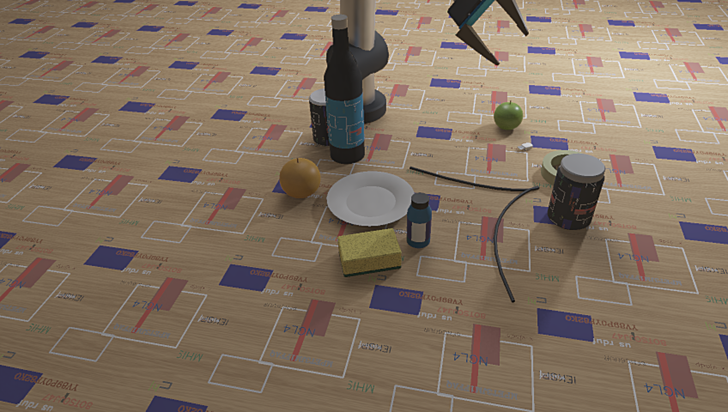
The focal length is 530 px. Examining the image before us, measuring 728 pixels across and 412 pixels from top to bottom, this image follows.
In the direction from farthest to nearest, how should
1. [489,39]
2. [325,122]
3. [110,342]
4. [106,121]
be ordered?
[489,39] → [106,121] → [325,122] → [110,342]

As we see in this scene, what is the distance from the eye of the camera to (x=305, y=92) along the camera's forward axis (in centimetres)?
140.1

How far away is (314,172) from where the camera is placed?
1.016 m

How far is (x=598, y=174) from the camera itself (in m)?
0.880

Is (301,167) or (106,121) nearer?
(301,167)

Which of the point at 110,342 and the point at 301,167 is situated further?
the point at 301,167

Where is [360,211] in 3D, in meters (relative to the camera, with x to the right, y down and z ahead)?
(-0.007, 0.011, 1.007)

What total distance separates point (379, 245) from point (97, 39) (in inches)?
54.43

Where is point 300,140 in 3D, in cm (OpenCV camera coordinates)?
(-14.6, -15.0, 121.8)

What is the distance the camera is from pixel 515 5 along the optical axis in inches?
37.35

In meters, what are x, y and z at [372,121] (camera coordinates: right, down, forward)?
(0.019, -0.201, 1.265)

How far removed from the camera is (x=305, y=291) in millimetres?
861

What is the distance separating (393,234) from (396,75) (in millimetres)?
689

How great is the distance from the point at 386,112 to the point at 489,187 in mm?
374

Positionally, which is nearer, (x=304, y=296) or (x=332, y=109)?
(x=304, y=296)

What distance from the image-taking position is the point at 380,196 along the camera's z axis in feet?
3.410

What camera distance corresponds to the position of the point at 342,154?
112.2cm

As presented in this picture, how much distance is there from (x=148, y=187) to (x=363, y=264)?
513 millimetres

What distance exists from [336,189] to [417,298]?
1.007ft

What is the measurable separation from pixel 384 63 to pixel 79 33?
46.11 inches

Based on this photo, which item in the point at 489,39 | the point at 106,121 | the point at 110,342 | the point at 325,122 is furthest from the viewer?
the point at 489,39

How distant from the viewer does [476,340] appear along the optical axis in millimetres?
777

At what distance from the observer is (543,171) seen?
1.071 m
